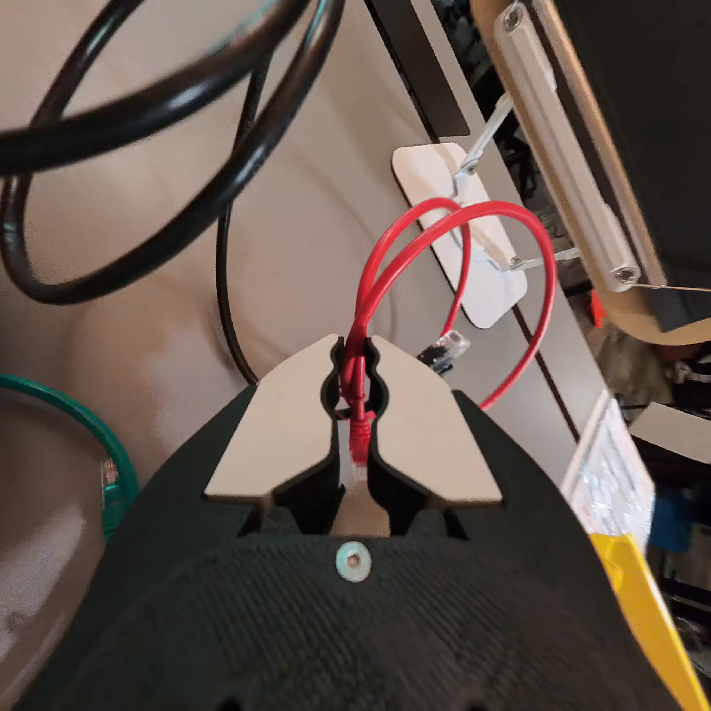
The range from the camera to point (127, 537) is 5.7cm.
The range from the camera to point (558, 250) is 246.0cm.
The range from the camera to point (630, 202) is 20.8cm.
